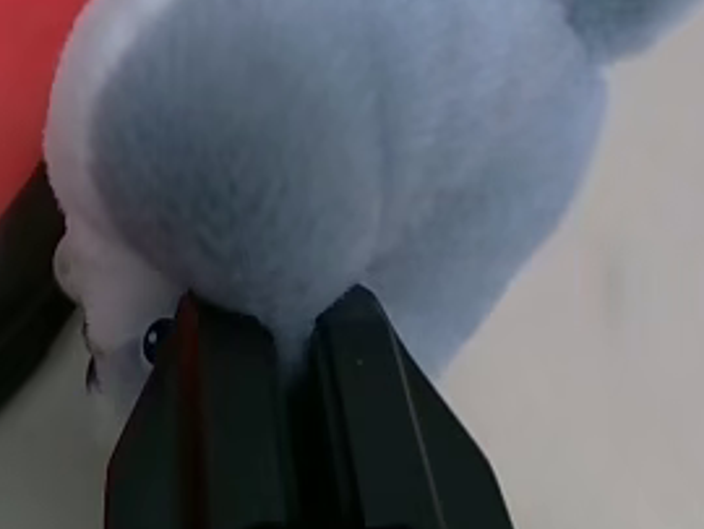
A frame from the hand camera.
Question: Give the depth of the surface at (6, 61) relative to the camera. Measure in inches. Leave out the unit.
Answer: 8

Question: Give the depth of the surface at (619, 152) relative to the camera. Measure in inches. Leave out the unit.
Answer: 11

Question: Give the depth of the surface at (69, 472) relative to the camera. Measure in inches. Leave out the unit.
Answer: 8

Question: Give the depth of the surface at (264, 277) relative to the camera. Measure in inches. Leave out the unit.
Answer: 5

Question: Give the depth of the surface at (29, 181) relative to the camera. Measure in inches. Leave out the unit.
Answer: 8

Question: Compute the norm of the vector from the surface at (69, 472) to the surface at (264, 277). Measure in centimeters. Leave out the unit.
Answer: 11

